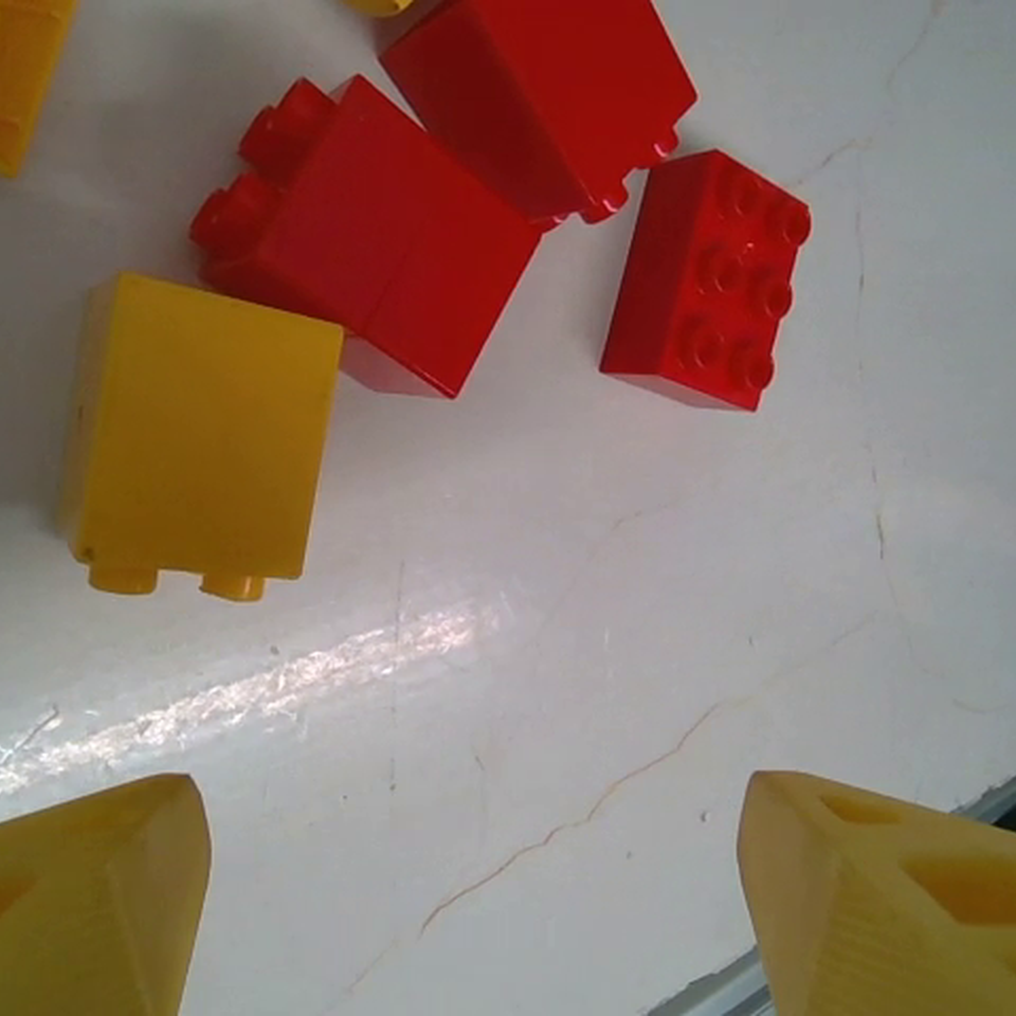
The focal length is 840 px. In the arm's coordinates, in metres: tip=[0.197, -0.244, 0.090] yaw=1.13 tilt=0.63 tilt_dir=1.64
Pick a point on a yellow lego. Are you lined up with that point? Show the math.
Yellow lego: pixel (193, 432)
Where the gripper would land if it went straight down: (258, 644)
Gap right in the image ≈ -0.018 m
Gap up in the image ≈ 0.042 m
Image right, in the arm's axes = (cos(yaw), sin(yaw)) = (cos(1.13), sin(1.13)) = (0.427, 0.904)
Image up, in the arm's axes = (-sin(yaw), cos(yaw)) = (-0.904, 0.427)
Move = gap right · image right + gap up · image up = -0.018 · (0.427, 0.904) + 0.042 · (-0.904, 0.427) = (-0.046, 0.002) m
Target = tip + move = (0.197, -0.244) + (-0.046, 0.002) = (0.151, -0.242) m
Length of the move = √((-0.046)² + 0.002²) = 0.046 m
Lined up (within 0.02 m)? 0.046 ≥ 0.02, so no
